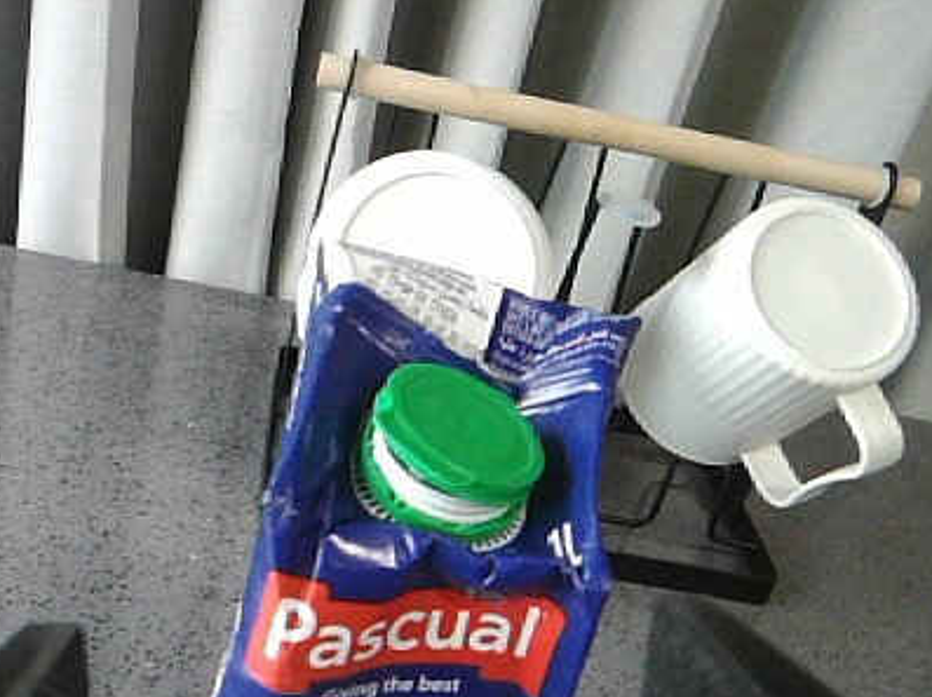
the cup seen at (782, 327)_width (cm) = 11
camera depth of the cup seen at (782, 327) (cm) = 41
